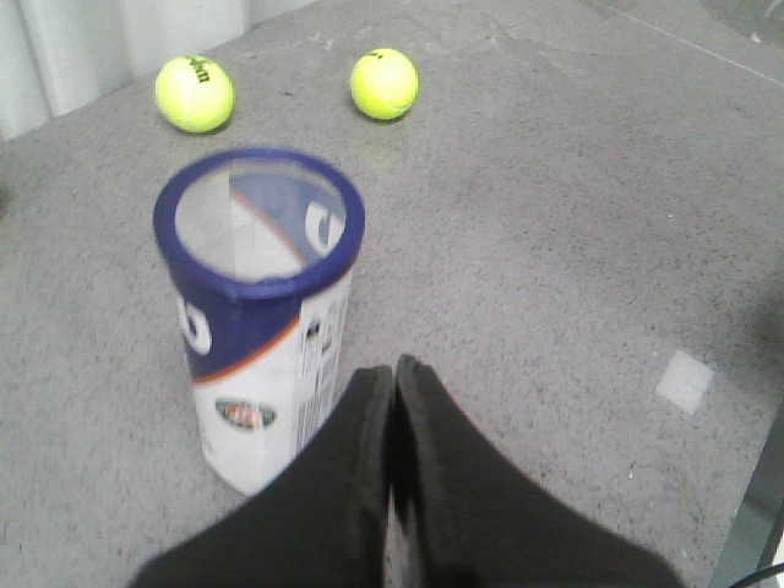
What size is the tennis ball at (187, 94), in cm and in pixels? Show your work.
True size ≈ 6.6 cm
Edges: (156, 94), (234, 94)
Size in the image = 234 − 156 = 78 px
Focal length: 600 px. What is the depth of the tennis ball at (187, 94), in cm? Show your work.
Depth = focal length × true size ÷ size in the image = 600 × 6.6 ÷ 78 = 50.8 cm
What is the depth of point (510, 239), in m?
0.52
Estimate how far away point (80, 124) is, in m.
0.55
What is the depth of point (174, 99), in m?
0.52
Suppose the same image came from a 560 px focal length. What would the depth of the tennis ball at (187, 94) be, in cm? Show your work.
Depth = focal length × true size ÷ size in the image = 560 × 6.6 ÷ 78 = 47.4 cm
